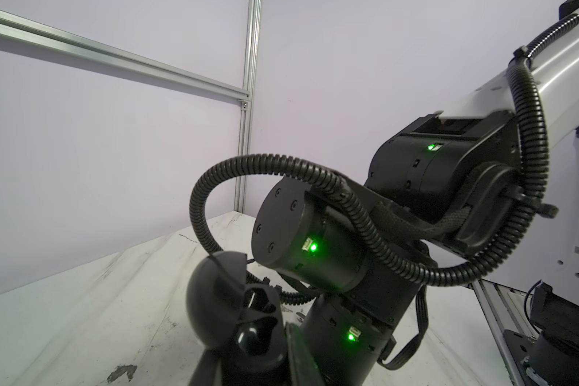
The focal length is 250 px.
my fingertips and the case at <217, 287>: how far apart? (Unit: cm)
3.1 cm
